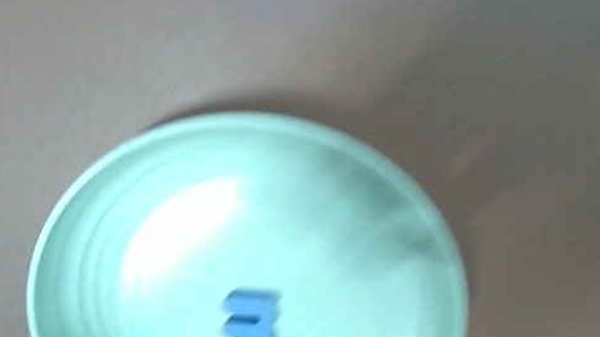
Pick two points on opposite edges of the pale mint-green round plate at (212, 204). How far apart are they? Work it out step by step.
Physical span ≈ 19.2 cm
Opposite edges: (27, 304), (458, 256)
Span in pixels = √((458 − 27)² + (304 − 256)²) = 434 px
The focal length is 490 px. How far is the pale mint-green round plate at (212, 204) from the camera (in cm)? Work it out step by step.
Depth = focal length × physical span ÷ span in pixels = 490 × 19.2 ÷ 434 = 21.7 cm
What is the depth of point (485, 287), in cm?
25.3
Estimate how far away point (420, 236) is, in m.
0.22
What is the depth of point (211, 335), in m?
0.25
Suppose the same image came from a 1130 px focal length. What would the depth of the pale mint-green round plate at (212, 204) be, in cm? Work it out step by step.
Depth = focal length × physical span ÷ span in pixels = 1130 × 19.2 ÷ 434 = 50.0 cm
